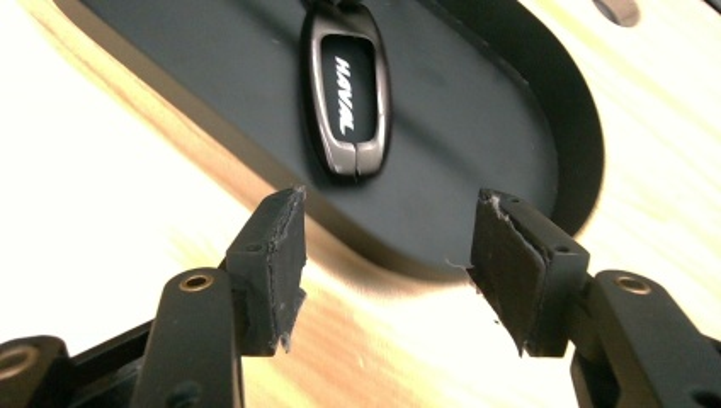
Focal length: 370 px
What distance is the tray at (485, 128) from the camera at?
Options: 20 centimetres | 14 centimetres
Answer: 20 centimetres
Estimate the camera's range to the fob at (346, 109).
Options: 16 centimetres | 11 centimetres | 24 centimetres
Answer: 16 centimetres
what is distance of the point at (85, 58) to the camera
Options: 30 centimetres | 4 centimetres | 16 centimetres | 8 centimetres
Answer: 16 centimetres
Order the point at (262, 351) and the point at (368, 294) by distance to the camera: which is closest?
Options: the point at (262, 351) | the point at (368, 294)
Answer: the point at (262, 351)
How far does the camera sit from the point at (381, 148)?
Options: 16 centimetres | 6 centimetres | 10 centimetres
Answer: 16 centimetres
